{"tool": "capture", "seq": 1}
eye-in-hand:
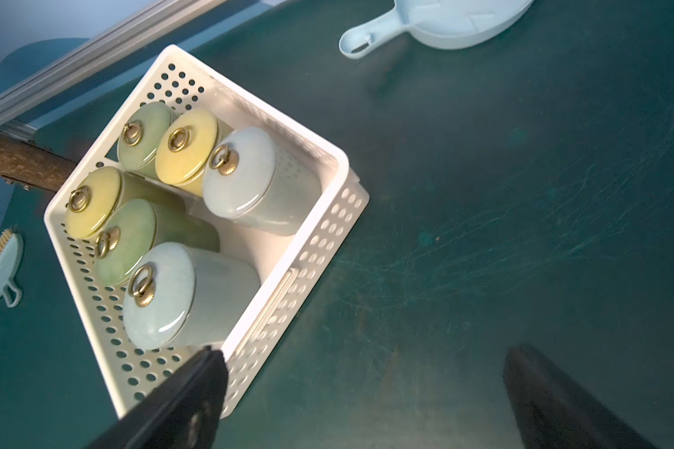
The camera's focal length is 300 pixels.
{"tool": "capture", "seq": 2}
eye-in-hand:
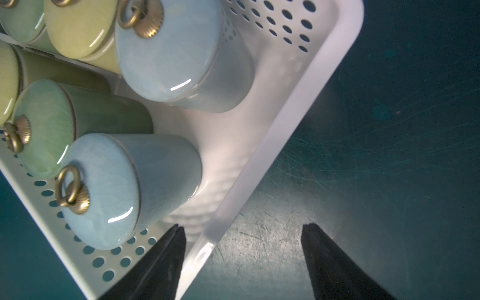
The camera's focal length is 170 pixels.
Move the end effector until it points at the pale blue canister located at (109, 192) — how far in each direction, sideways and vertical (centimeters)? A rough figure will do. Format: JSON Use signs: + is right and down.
{"right_cm": -8, "down_cm": -1}

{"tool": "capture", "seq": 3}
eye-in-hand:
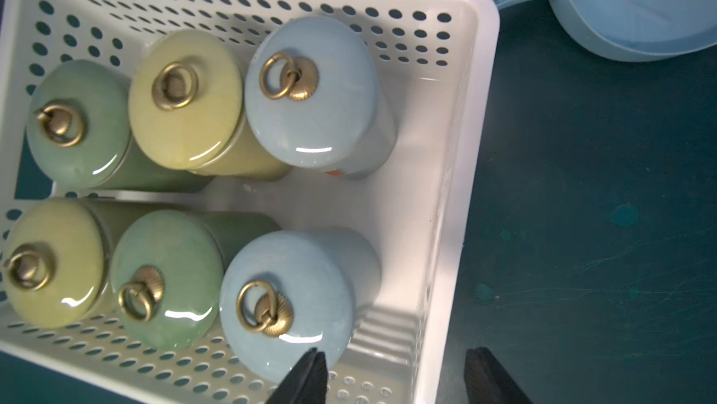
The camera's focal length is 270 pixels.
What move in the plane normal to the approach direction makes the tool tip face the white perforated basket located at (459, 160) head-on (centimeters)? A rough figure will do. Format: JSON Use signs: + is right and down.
{"right_cm": 4, "down_cm": -5}

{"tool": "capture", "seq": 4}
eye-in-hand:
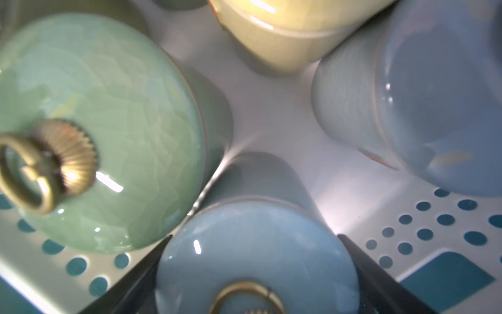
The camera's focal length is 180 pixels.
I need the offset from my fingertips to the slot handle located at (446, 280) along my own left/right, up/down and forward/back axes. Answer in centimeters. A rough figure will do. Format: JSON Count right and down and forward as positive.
{"right_cm": 11, "down_cm": 2, "forward_cm": 0}

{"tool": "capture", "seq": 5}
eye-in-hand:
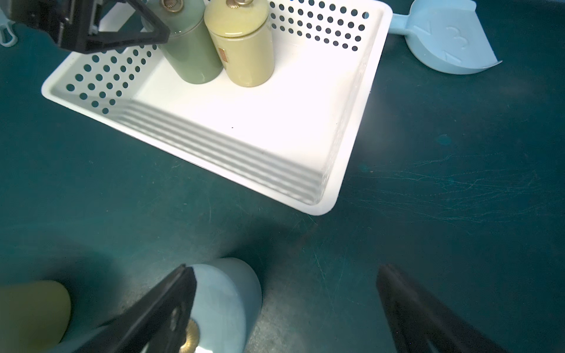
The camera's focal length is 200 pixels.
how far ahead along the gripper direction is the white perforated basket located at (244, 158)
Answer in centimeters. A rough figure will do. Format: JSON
{"estimate_cm": 19}

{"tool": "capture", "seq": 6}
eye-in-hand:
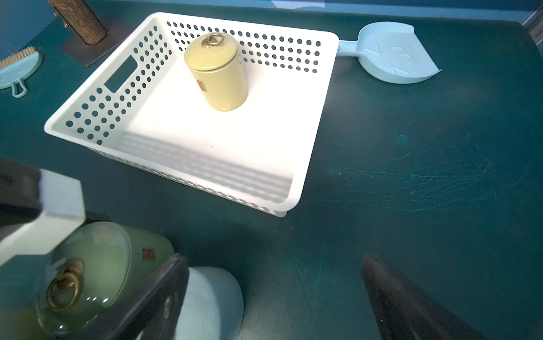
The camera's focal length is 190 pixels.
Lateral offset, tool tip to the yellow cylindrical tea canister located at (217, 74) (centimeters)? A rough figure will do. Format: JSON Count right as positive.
{"right_cm": -8}

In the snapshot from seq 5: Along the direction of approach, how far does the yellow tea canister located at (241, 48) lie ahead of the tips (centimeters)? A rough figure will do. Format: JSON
{"estimate_cm": 22}

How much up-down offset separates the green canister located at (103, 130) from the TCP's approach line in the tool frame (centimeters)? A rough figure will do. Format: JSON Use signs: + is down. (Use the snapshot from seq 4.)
{"down_cm": -7}

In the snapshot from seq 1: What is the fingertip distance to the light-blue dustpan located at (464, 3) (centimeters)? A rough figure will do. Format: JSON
{"estimate_cm": 36}

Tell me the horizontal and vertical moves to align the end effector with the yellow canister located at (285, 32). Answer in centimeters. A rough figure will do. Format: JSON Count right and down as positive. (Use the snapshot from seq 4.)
{"right_cm": 1, "down_cm": -9}

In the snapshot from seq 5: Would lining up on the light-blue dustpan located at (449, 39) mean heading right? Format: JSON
{"estimate": true}

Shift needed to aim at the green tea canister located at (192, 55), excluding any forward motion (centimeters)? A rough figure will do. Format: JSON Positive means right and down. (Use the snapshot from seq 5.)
{"right_cm": -12, "down_cm": -10}

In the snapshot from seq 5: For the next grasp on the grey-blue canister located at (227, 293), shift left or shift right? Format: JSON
{"estimate": "left"}

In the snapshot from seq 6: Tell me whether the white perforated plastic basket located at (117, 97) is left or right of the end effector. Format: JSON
{"estimate": "left"}

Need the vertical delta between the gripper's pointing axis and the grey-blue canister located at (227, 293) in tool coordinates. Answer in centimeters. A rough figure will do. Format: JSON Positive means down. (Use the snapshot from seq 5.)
{"down_cm": 6}

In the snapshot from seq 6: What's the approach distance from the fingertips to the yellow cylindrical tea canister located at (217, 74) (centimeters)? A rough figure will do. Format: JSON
{"estimate_cm": 23}

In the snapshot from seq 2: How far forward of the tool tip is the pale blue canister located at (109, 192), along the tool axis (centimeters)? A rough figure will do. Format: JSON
{"estimate_cm": 2}

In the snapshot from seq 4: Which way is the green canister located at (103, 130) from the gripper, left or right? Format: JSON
{"estimate": "left"}

